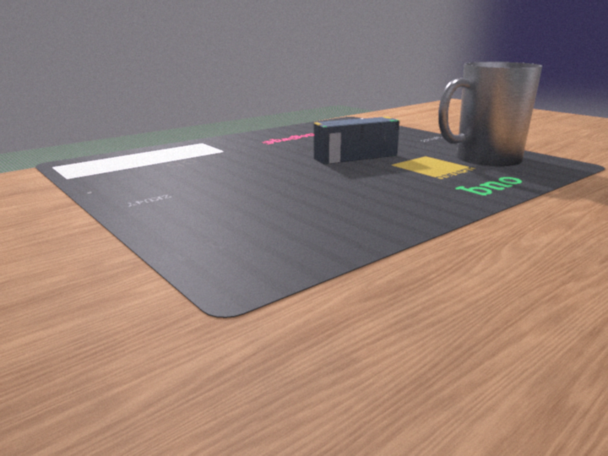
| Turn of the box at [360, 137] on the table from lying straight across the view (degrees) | 24 |
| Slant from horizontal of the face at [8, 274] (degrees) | 0 |
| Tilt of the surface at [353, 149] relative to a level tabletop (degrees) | 90 |
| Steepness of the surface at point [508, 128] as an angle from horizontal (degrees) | 88 |
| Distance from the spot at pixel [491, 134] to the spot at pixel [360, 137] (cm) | 12.9 |
